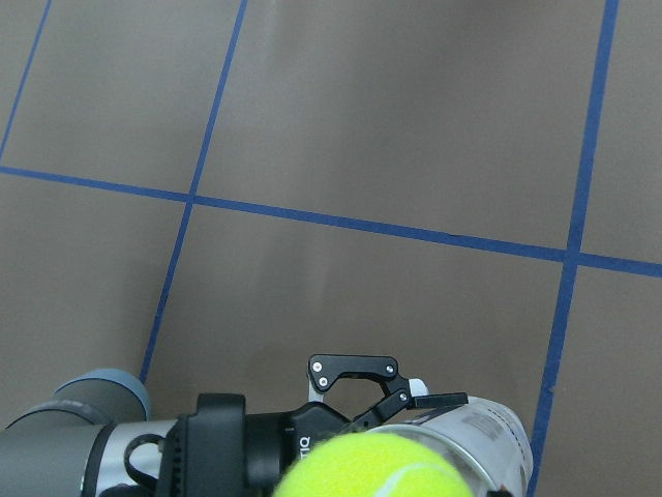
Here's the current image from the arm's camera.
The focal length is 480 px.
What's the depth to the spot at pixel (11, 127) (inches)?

29.1 inches.

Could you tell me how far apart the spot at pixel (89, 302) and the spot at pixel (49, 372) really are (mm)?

104 millimetres.

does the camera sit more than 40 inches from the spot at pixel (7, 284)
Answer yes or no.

No.

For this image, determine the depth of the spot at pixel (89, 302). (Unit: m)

0.594 metres.

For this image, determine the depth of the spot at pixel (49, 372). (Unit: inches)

23.7 inches.

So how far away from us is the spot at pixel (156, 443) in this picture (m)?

0.248 metres.

